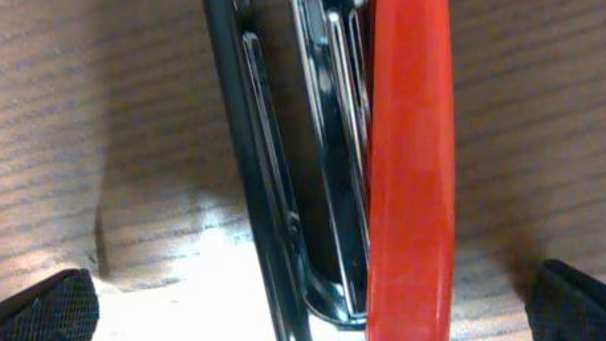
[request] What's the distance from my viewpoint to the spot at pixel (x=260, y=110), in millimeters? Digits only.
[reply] 80
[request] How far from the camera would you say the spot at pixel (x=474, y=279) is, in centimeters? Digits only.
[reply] 10.2
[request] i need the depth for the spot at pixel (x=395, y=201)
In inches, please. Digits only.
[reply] 2.8
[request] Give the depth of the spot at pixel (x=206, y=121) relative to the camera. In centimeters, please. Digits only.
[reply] 9.5
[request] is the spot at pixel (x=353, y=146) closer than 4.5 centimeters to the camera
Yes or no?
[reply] No
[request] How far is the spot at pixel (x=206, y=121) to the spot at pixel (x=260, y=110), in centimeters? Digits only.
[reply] 2.1
